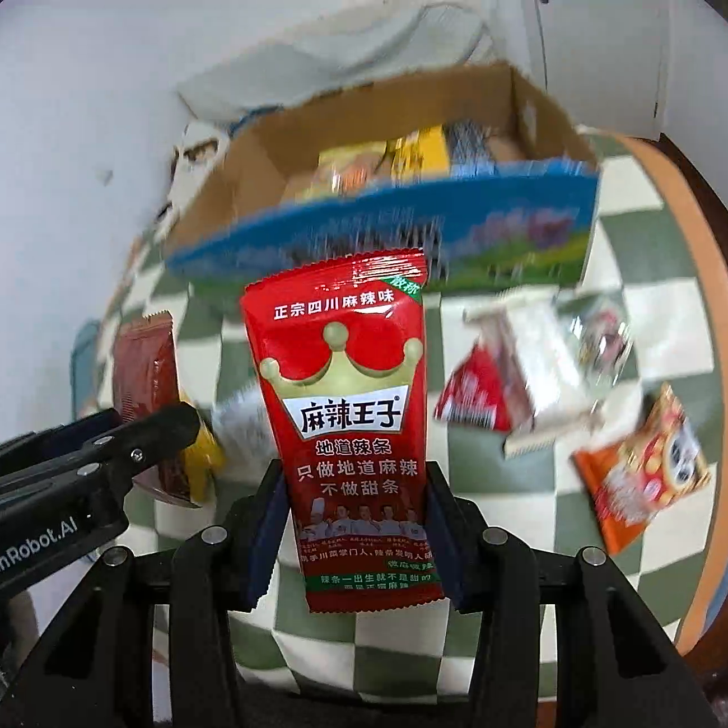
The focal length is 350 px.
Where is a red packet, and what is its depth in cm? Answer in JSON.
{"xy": [335, 332], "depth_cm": 9.0}
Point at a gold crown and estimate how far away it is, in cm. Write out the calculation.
Position in the image: (341, 377)
Edge pixels: (340, 323), (343, 396)
Span in pixels = sqrt((343 - 340)**2 + (396 - 323)**2) = 73 px
Physical span ~ 1.9 cm
Depth = focal length * physical span / span in pixels = 350 * 1.9 / 73 = 9.1 cm
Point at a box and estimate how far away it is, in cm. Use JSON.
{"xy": [509, 225], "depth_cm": 20.2}
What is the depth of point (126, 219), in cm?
101.7
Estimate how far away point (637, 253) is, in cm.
19.9
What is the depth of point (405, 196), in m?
0.194
